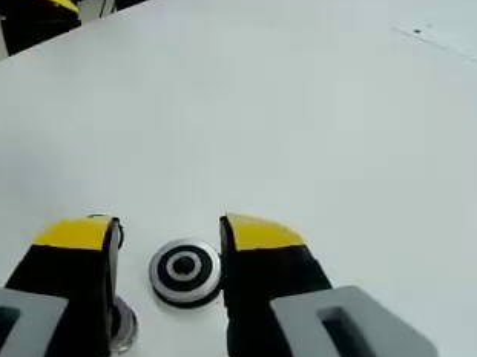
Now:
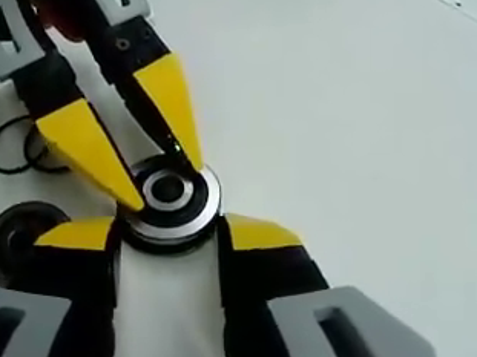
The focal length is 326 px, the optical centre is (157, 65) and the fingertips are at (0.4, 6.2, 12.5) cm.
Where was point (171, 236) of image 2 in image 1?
[186, 295]
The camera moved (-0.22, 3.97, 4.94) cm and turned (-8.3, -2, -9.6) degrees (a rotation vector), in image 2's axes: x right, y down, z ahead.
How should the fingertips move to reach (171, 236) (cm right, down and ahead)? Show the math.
In image 1: (186, 295)
Lens distortion: too large to triangulate
Depth ≈ 10.7 cm
Right of the camera ≈ 0.5 cm
Down from the camera ≈ 6.2 cm
From the fingertips = (right, down, depth) - fingertips = (0.5, 6.2, 10.7) - (0.4, 6.2, 12.5) = (0.1, 0.0, -1.8) cm
Is that point where the fingertips would close? yes
